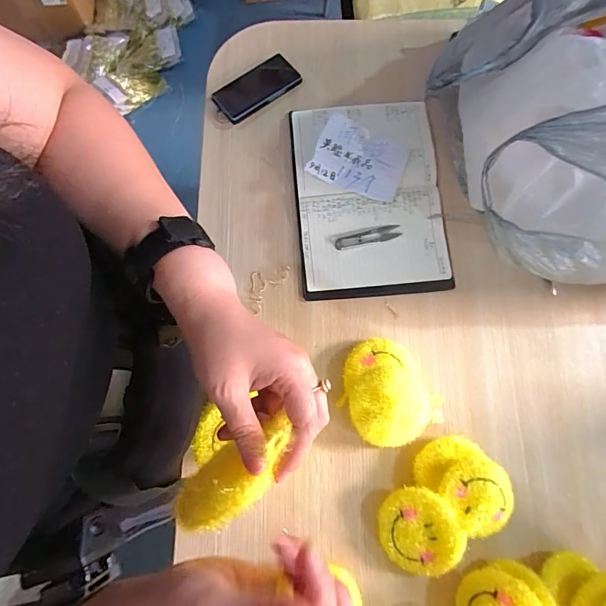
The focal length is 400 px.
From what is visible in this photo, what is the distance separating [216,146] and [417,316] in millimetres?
483

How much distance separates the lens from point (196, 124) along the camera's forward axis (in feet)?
4.946

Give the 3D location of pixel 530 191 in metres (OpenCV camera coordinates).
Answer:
(0.304, -0.149, 0.532)

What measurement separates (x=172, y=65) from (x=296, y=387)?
5.640 ft

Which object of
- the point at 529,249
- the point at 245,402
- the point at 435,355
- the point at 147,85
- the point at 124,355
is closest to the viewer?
the point at 245,402

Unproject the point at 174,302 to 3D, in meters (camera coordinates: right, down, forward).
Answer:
(-0.090, 0.000, 0.281)

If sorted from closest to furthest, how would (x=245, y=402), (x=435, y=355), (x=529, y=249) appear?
(x=245, y=402) < (x=529, y=249) < (x=435, y=355)

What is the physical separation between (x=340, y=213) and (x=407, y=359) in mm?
276

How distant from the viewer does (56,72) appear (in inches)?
12.09

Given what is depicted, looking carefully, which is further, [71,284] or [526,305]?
[526,305]

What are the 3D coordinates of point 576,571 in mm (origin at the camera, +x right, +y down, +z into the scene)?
(383, 376, 573)

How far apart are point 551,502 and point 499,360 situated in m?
0.224

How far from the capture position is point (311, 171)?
69.6 centimetres

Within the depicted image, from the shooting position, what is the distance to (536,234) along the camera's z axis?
0.528m

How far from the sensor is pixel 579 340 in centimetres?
68.0

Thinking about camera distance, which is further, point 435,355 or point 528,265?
point 435,355

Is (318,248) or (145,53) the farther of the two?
(145,53)

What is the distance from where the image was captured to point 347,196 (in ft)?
2.324

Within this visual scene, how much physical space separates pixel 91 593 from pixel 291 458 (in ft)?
0.496

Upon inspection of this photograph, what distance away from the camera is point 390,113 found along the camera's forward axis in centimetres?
73.6

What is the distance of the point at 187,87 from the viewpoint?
157.5cm

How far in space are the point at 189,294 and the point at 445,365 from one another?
510 mm

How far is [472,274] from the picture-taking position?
2.292 ft
